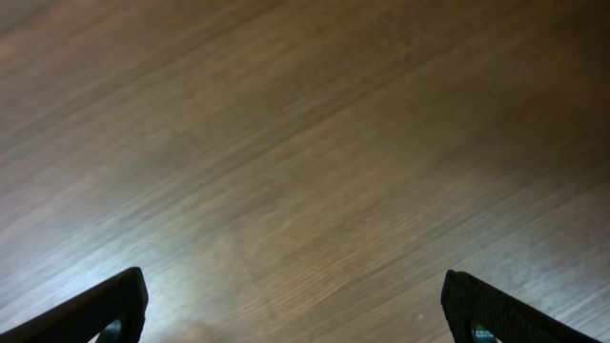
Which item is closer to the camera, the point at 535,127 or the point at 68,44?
the point at 535,127

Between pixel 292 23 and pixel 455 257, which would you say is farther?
pixel 292 23

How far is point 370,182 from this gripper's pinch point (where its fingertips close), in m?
0.203

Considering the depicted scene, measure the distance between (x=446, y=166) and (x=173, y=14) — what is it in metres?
0.302

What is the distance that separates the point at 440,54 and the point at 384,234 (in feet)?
0.586

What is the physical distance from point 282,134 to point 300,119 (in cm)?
2.2

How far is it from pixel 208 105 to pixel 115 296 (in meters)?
0.243

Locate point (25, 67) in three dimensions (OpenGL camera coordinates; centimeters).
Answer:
(-27.7, 10.3, -30.6)

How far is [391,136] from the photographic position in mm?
289

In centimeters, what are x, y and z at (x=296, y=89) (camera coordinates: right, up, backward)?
(-0.5, 7.8, -29.6)

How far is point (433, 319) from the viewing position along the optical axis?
276mm

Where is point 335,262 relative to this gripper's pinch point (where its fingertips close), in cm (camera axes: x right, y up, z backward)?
(3.0, -5.0, -18.8)

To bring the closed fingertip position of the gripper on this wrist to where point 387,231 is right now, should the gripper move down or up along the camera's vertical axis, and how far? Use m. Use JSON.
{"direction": "down", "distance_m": 0.021}

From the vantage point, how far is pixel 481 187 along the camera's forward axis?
0.925 feet

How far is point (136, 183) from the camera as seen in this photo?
0.968ft

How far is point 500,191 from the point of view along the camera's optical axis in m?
0.281

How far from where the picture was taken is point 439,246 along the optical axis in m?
0.280

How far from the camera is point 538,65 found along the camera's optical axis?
0.946 feet

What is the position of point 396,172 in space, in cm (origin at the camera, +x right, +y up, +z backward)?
(8.8, -0.2, -28.6)

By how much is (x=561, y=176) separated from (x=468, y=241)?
0.105 m

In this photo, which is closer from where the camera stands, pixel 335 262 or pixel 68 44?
pixel 335 262

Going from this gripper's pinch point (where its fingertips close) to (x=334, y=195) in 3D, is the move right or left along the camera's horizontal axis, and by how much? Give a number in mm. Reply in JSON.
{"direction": "right", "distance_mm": 30}

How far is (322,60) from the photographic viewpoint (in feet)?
0.973

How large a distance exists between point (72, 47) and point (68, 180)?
133 millimetres

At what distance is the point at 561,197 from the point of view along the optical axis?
0.914 ft
